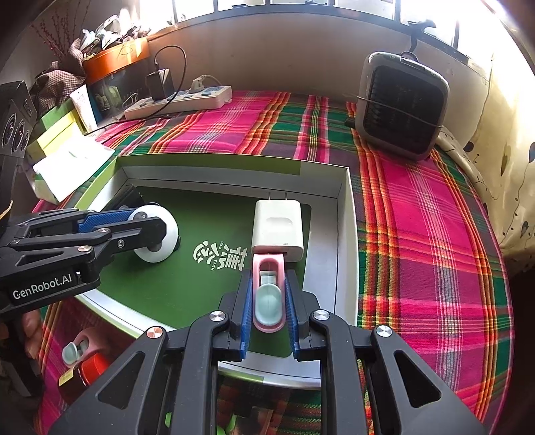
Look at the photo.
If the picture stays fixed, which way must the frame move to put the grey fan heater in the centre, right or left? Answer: Right.
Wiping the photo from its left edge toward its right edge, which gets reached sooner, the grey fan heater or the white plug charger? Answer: The white plug charger.
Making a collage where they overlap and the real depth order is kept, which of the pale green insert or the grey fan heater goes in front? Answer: The pale green insert.
